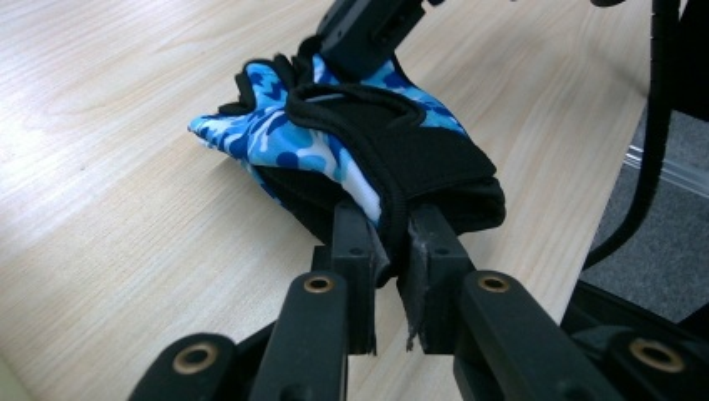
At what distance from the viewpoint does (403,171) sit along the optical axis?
90 millimetres

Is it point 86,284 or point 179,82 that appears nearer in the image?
point 86,284

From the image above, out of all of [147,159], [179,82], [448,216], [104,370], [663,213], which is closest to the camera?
[448,216]

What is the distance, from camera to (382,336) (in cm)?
13.5

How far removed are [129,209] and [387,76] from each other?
128mm

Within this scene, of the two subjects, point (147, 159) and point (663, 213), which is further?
point (663, 213)

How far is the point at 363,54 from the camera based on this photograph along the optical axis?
14.8 cm

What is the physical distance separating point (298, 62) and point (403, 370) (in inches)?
5.20

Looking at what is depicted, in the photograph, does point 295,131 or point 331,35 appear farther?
point 331,35

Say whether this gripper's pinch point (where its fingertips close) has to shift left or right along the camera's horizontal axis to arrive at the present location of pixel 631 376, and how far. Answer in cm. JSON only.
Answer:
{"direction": "right", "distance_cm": 3.1}

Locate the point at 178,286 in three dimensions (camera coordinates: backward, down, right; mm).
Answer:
(-142, 34, -70)

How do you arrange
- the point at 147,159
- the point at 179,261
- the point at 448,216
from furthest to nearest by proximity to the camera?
the point at 147,159 → the point at 179,261 → the point at 448,216

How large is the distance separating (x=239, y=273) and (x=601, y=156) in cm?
18.8

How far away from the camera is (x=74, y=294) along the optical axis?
13.9 cm

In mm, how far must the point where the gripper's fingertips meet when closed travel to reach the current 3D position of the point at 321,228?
25

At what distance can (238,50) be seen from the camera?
8.96 inches

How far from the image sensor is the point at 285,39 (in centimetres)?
23.6

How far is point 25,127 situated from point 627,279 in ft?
3.306

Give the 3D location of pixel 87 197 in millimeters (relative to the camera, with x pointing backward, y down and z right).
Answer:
(-163, -1, -121)

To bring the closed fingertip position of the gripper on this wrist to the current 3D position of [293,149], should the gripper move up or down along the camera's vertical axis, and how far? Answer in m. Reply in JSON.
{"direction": "up", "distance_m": 0.021}

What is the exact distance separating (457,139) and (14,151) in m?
0.210

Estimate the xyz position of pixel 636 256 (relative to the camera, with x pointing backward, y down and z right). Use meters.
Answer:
(-0.828, 0.128, 0.647)

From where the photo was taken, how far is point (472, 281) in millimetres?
69

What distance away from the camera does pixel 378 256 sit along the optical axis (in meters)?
0.082

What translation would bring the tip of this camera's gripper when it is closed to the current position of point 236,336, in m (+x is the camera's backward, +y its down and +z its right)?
(-0.019, 0.042, -0.053)

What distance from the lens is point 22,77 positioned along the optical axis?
8.12 inches

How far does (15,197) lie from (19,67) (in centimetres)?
10.1
